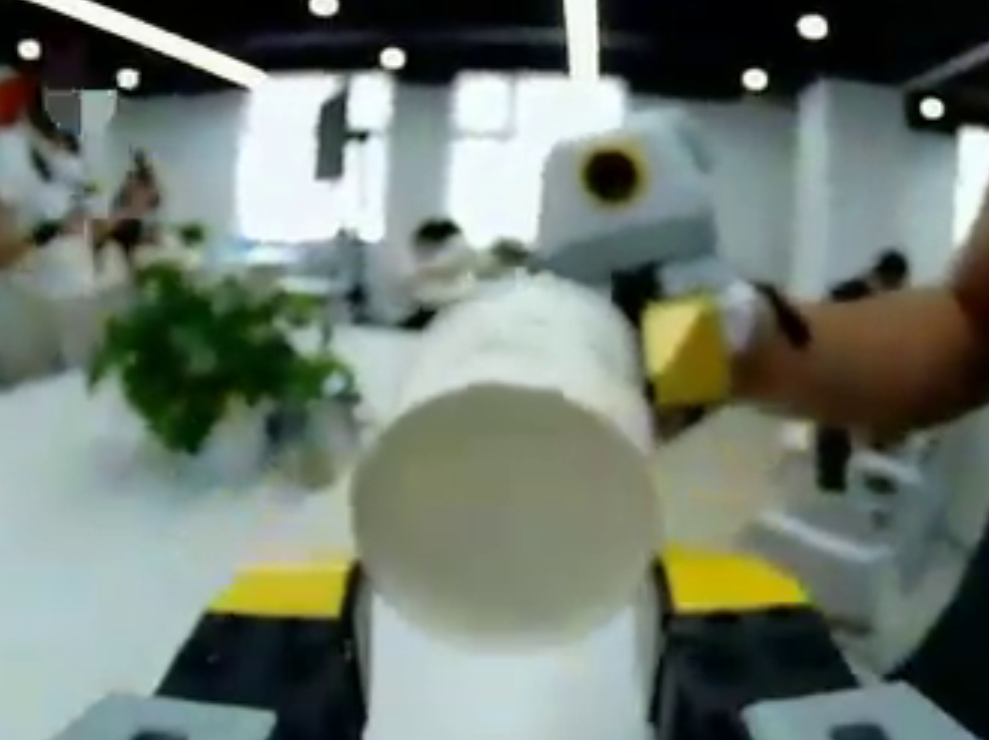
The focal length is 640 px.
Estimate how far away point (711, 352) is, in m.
0.166
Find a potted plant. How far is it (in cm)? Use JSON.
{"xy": [211, 355], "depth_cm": 75.0}
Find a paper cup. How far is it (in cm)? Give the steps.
Pixel: (501, 492)
Endpoints: (352, 483), (649, 449)
Span in pixels = sqrt((649 - 352)^2 + (483 - 449)^2) = 299 px
Actual span: about 5.1 cm
Distance from the camera = focal length * actual span / span in pixels = 640 * 5.1 / 299 = 10.9 cm
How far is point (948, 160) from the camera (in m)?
4.334
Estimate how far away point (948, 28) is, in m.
3.403
